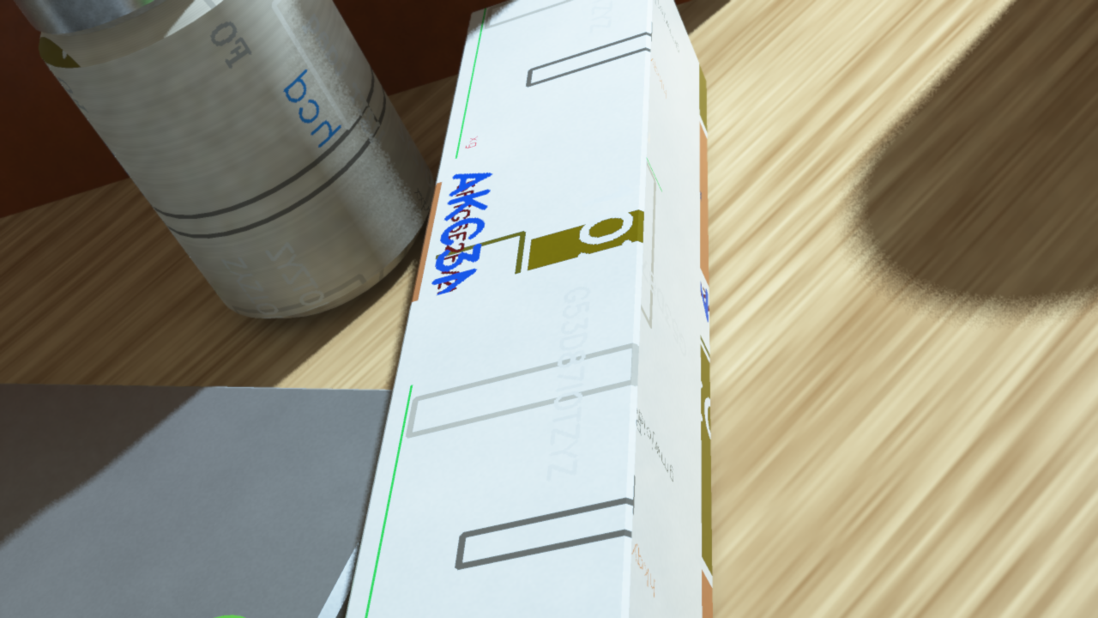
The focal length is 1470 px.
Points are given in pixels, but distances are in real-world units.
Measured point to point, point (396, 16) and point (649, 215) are 16 cm apart.
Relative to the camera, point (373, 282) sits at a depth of 35 cm.
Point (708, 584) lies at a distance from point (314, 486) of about 9 cm.
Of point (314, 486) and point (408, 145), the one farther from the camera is point (408, 145).
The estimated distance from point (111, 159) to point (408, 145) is 13 cm.
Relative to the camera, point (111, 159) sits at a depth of 44 cm.
